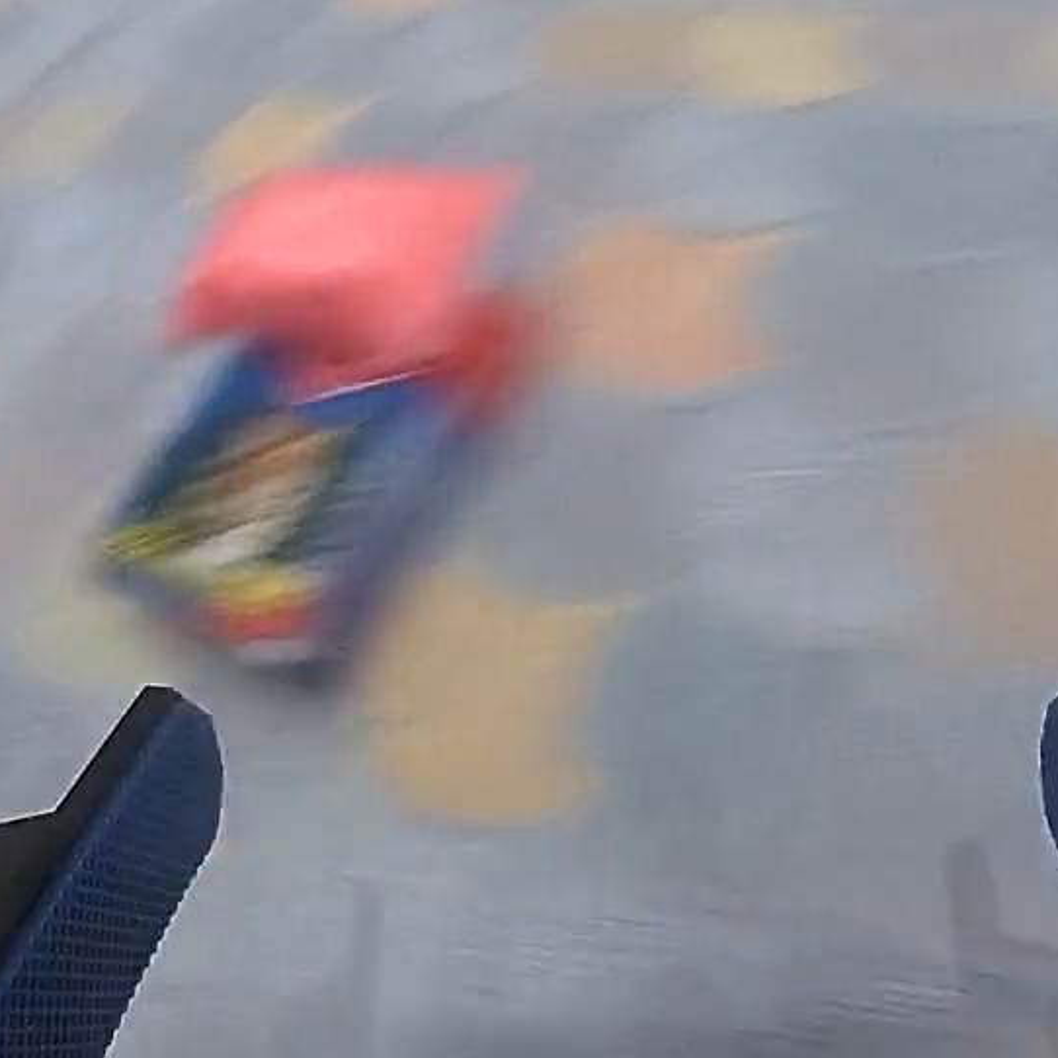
The red plastic bag at (336, 266) has a width of 0.045m.
